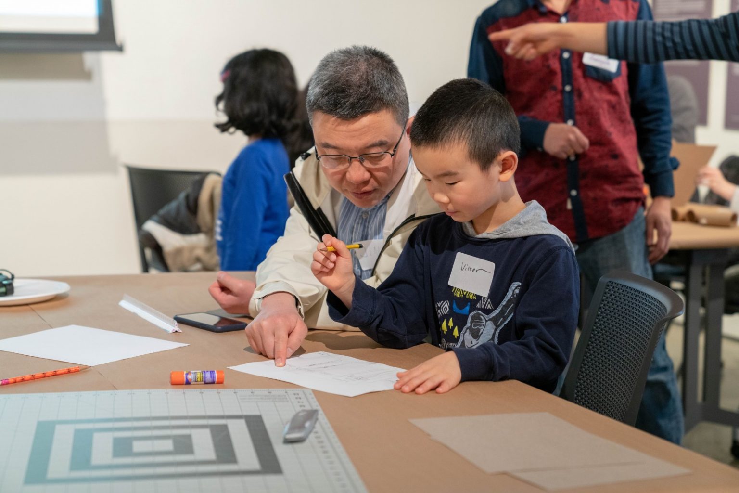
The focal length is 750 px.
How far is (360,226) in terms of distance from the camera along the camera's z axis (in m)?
1.66

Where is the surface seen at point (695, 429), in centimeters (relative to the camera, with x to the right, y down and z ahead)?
(130, 73, 298)

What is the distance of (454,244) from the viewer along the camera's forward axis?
1401mm

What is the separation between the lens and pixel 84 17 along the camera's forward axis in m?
3.40

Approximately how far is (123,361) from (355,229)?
605 millimetres

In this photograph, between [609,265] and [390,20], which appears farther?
[390,20]

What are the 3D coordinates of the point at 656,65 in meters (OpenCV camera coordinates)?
(0.83, -0.53, 2.18)

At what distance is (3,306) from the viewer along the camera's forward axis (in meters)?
1.68

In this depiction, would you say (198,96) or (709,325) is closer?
(709,325)

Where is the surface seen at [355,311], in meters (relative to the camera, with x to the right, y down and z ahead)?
(-0.02, 0.11, 1.31)

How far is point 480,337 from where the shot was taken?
4.36 ft

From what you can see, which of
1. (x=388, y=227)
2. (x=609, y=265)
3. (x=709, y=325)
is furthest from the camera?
(x=709, y=325)

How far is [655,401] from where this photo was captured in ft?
7.02

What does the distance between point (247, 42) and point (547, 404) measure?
10.4 ft

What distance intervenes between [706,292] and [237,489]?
100.0 inches

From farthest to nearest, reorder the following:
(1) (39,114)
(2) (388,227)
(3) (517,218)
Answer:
(1) (39,114) → (2) (388,227) → (3) (517,218)

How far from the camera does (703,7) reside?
438 centimetres

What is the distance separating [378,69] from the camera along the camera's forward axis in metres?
1.46

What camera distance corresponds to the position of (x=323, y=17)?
395 centimetres

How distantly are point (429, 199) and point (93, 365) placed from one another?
71cm

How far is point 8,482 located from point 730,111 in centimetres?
439

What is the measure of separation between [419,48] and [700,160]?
1.74 meters
